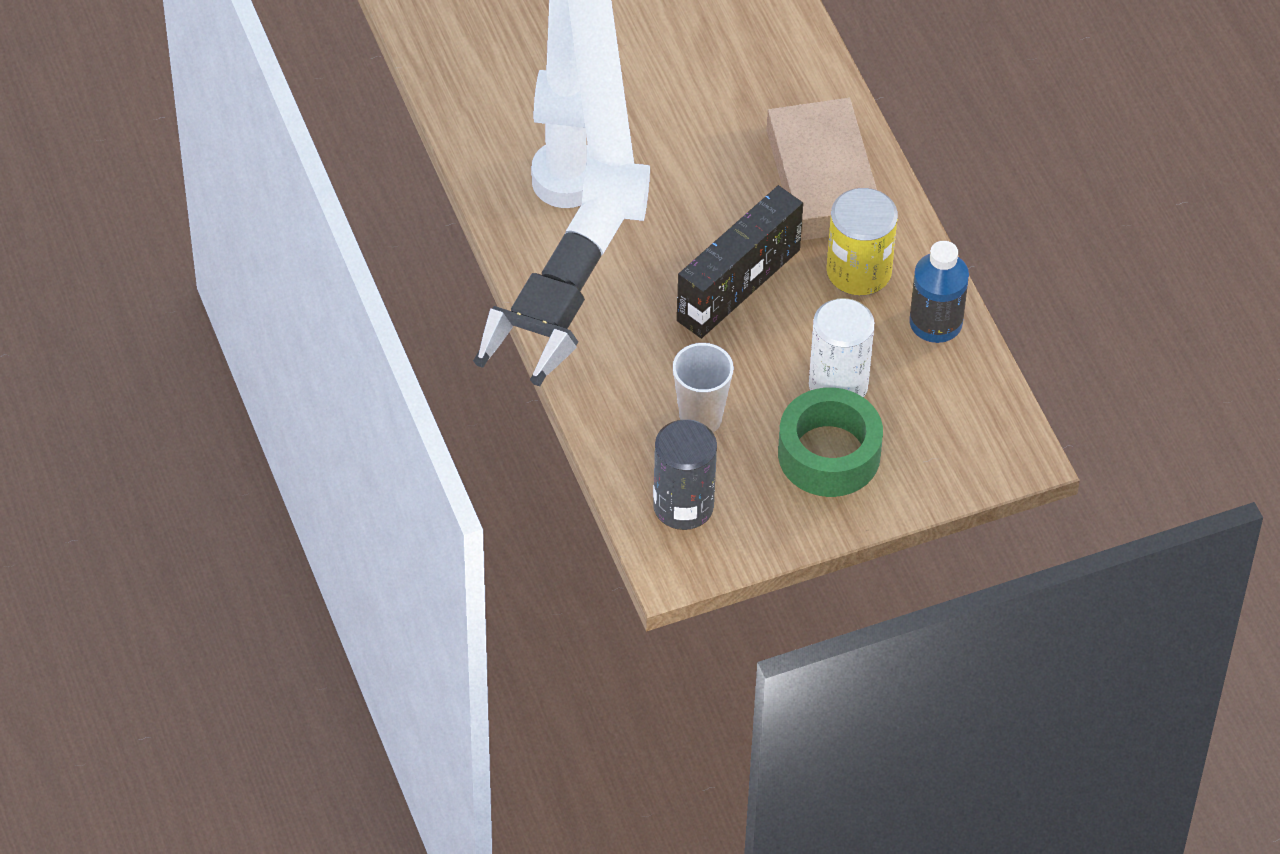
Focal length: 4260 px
Relative to the camera, the spot at 368,32 sits at a depth of 5.90m.
The picture puts the cup near 702,383 at a depth of 4.69m.
The camera is separated from the can near 841,346 by 4.62m.
The straight-line distance between the can near 841,346 and the spot at 537,167 is 0.46m.
Measured in 3D, the distance from the cup near 702,383 to the spot at 44,285 is 1.28m.
